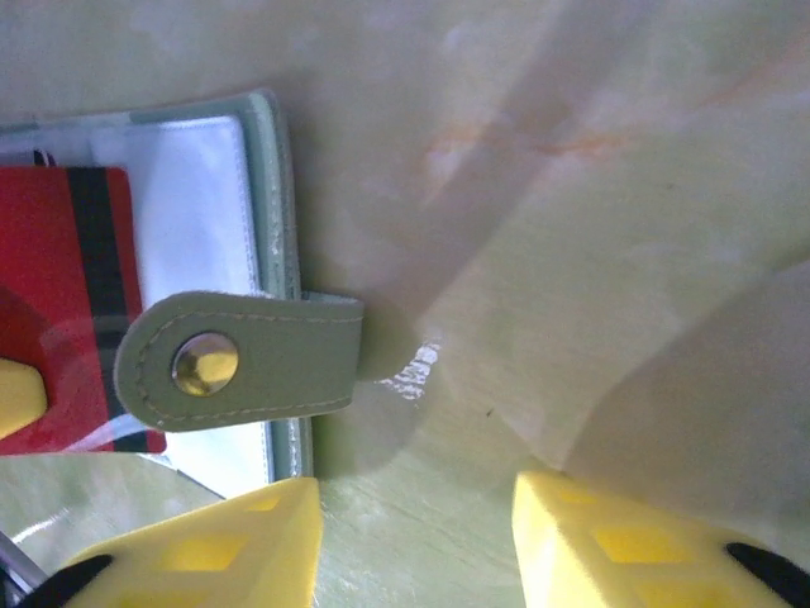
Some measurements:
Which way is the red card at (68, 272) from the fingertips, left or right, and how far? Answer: 9.5 cm left
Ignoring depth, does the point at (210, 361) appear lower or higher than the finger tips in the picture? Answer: Higher
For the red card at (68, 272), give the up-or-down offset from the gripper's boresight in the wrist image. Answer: 2.4 cm up
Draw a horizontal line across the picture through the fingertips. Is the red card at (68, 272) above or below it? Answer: Above
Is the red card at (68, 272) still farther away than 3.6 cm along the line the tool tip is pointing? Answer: Yep
